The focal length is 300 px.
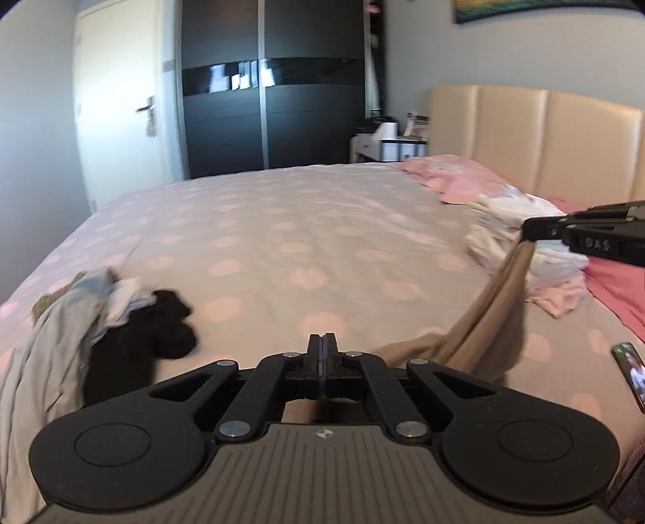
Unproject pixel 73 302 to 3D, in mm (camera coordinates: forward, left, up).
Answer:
(320, 363, -48)

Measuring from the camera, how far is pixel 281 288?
56.9 cm

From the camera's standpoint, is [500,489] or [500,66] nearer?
[500,489]

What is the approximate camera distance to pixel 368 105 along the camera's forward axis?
235.2 cm

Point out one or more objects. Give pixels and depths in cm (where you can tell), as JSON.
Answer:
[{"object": "dotted bedspread", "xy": [282, 225], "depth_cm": 86.1}, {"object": "tan garment", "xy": [476, 322]}]

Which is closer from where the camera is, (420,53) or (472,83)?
(472,83)

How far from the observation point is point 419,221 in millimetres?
880

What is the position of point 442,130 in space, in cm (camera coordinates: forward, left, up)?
(160.4, -71.7, 84.6)

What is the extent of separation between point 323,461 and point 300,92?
8.609 ft

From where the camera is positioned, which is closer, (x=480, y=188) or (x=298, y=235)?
(x=298, y=235)

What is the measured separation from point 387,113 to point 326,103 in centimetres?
56.1

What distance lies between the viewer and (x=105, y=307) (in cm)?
36.8

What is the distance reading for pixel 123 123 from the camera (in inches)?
73.86

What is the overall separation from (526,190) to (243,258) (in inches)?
47.22

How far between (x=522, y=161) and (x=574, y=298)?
870 mm

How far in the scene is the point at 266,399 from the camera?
7.2cm

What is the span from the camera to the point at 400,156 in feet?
6.08

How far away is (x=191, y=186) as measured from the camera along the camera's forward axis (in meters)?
1.34
